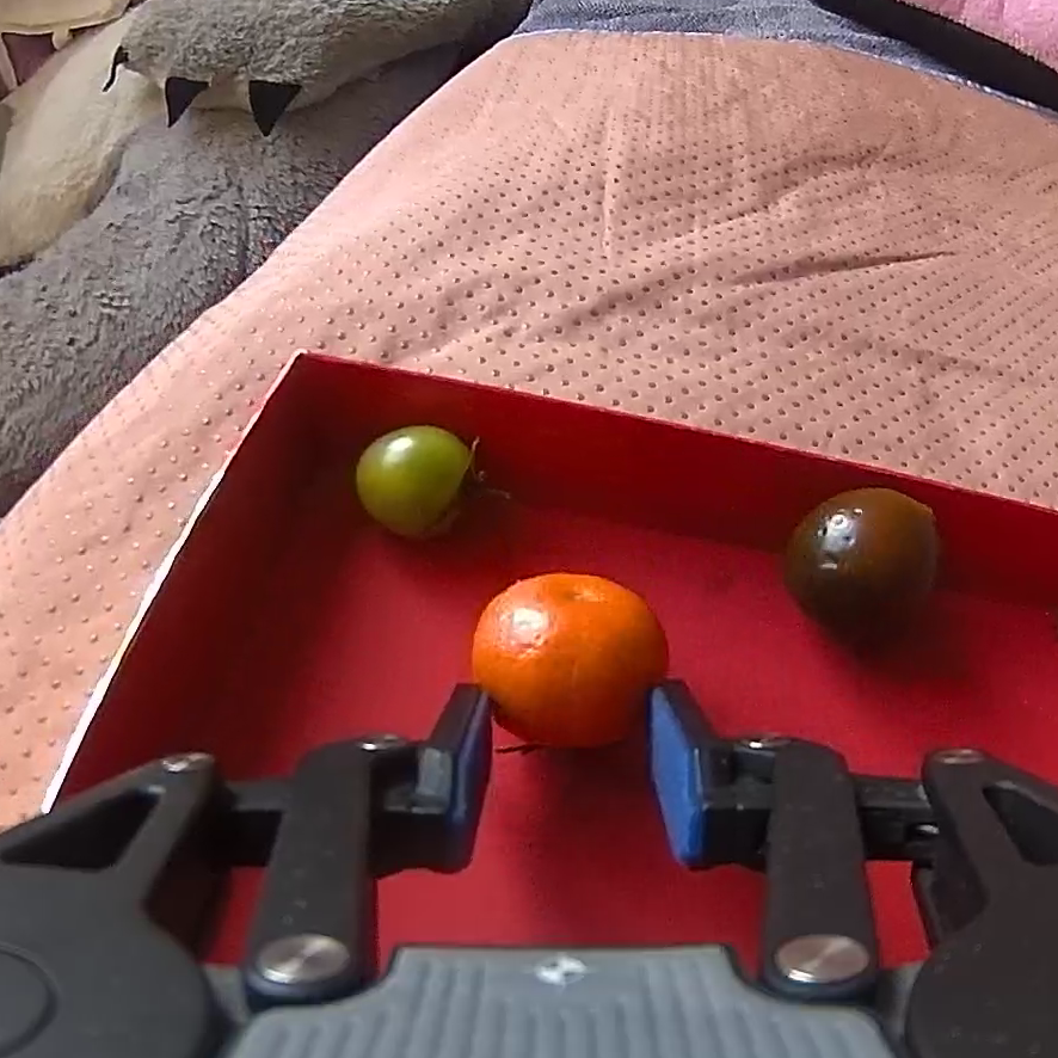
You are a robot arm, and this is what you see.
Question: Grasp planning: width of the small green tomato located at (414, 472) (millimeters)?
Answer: 26 mm.

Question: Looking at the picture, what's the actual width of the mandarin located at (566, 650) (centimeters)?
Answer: 3.5 cm.

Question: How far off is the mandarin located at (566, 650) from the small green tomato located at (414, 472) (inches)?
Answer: 2.8 in.

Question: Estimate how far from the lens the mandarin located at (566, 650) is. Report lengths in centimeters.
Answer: 15.0 cm.

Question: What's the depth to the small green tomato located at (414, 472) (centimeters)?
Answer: 20.2 cm.

